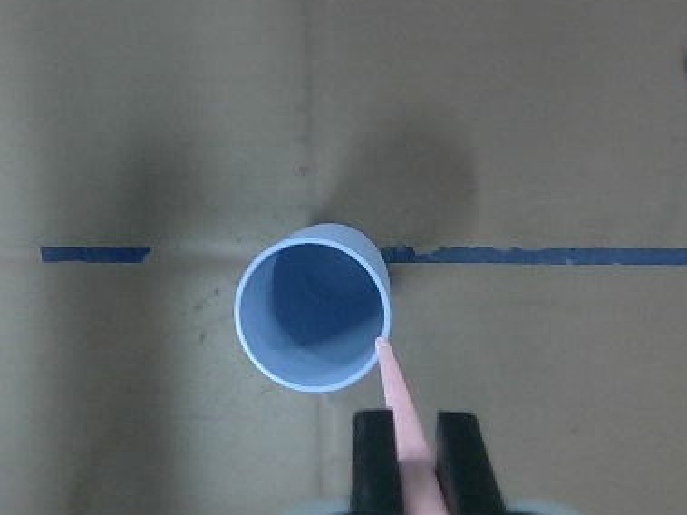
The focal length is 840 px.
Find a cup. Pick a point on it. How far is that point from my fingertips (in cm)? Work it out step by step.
Where the fingertips would meet: pixel (415, 470), depth ≈ 16.0 cm
Cup: pixel (314, 298), depth ≈ 52.0 cm
Ahead = object depth − fingertip depth = 52.0 − 16.0 = 36.0 cm
Right of the fingertips ≈ -3.8 cm
Down from the fingertips ≈ 2.9 cm
Straight-line distance = √(ahead² + right² + down²) = √(36.0² + (-3.8)² + 2.9²) = 36.3 cm
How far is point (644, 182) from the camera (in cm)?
49.2
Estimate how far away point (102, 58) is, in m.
0.524
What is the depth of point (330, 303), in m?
0.521
